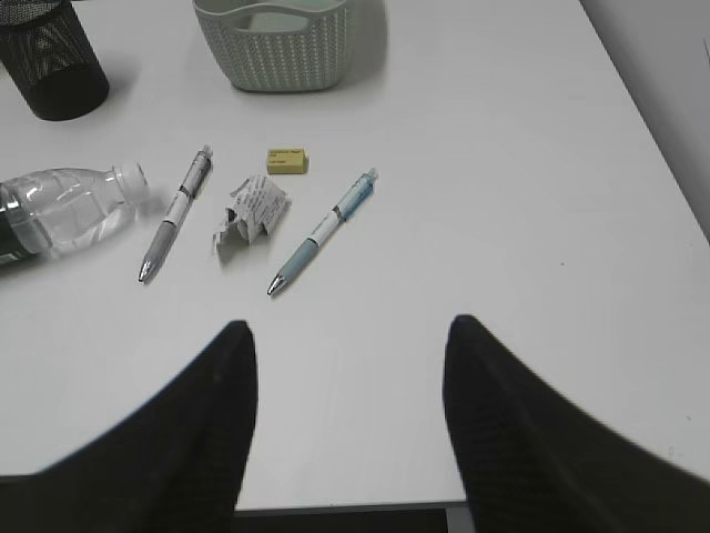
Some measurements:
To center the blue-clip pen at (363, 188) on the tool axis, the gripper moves 1.5 cm to the right and 6.8 cm down.
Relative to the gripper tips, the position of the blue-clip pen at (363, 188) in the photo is higher.
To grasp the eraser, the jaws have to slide left.
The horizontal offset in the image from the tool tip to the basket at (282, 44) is 5.3 cm to the left.
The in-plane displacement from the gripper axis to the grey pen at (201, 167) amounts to 12.3 cm to the left and 6.0 cm down.
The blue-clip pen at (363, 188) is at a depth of 44.7 cm.
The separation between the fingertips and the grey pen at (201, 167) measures 38.6 cm.
